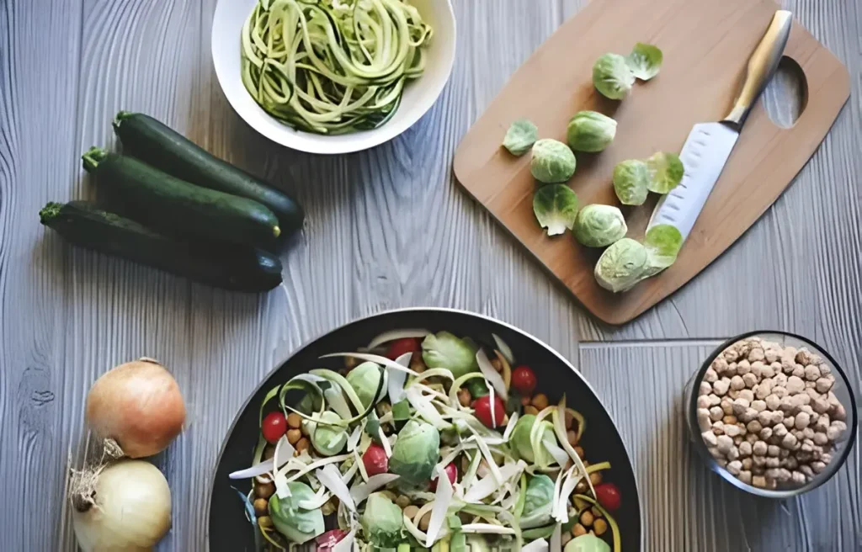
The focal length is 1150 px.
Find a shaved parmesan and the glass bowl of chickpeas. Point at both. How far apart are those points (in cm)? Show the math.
Shaved parmesan: pixel (375, 360), depth ≈ 87.0 cm
Glass bowl of chickpeas: pixel (770, 414), depth ≈ 84.1 cm
Difference across the image ≈ 29.3 cm
Depth difference = 87.0 - 84.1 = 2.9 cm
Straight-line distance = √(difference across the image² + depth difference²) = √(29.3² + 2.9²) = 29.4 cm
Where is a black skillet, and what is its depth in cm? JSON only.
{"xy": [428, 319], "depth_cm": 86.5}
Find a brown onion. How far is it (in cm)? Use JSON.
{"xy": [136, 407], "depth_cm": 86.8}
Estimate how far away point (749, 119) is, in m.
0.924
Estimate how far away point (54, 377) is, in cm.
92.6
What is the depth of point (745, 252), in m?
0.931
